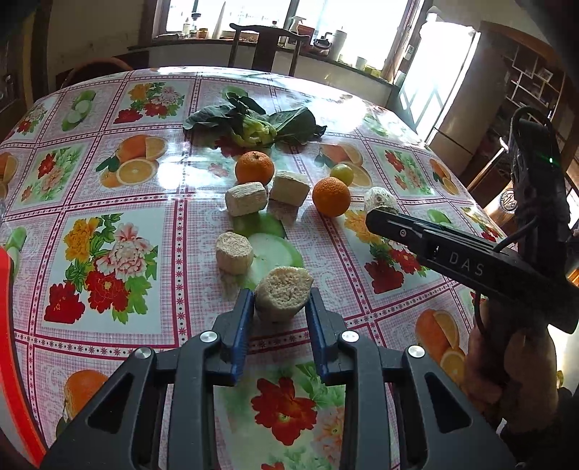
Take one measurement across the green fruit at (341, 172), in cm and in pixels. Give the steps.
Actual size ~ 2.5 cm
Edges: (332, 167), (353, 179)
Apparent size = sqrt((353 - 332)**2 + (179 - 167)**2) = 24 px
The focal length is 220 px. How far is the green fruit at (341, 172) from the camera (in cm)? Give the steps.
Depth = focal length * actual size / apparent size = 220 * 2.5 / 24 = 22.9 cm
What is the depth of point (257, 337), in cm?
12.0
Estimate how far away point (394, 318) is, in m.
0.15
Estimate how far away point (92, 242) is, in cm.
12.5
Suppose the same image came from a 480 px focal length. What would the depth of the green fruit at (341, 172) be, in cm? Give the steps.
Depth = focal length * actual size / apparent size = 480 * 2.5 / 24 = 50.0 cm
